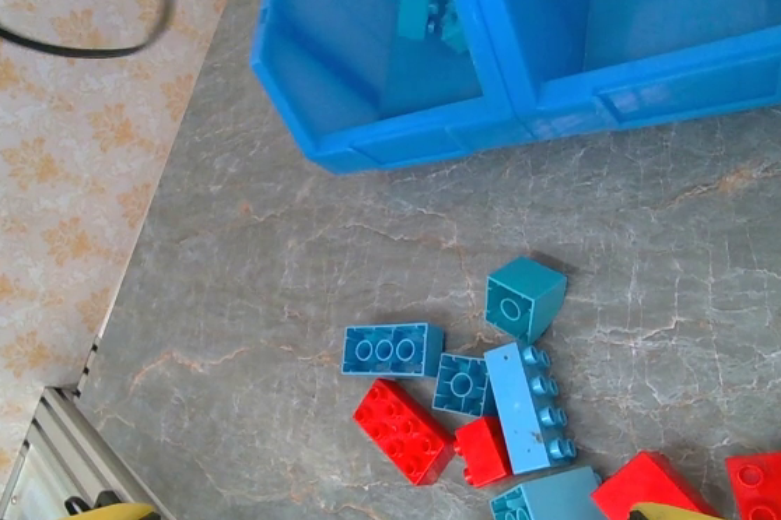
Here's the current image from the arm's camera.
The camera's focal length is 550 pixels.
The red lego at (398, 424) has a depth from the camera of 0.327 m.
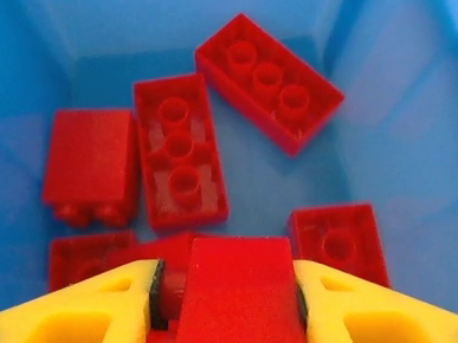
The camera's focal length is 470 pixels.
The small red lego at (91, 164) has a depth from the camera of 0.183 m.
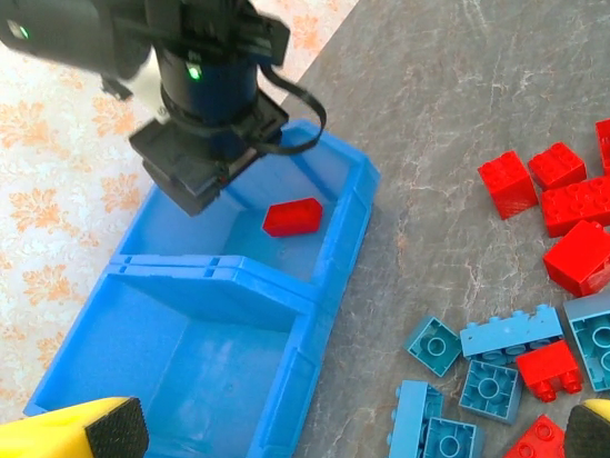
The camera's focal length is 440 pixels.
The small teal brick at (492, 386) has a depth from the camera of 0.291 m.
